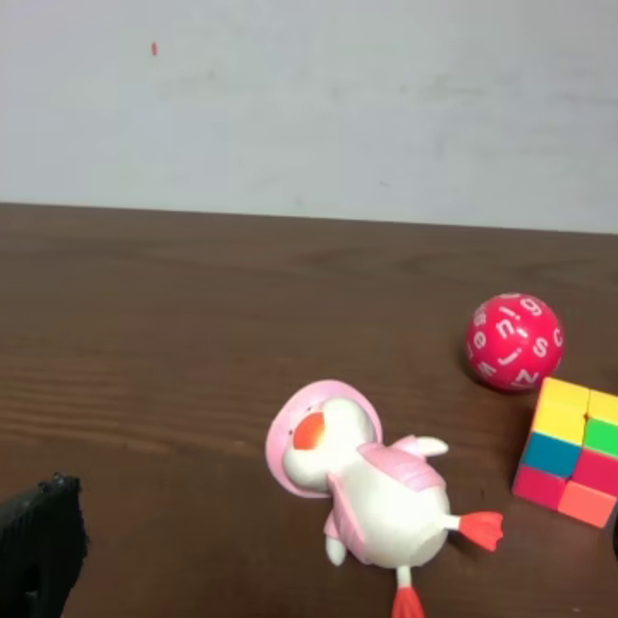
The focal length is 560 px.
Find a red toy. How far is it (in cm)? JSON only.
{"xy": [515, 332], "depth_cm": 34.5}
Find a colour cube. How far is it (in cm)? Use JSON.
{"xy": [575, 466], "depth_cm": 27.5}
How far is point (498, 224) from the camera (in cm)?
60.8
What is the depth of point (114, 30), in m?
0.507
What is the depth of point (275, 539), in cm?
27.5
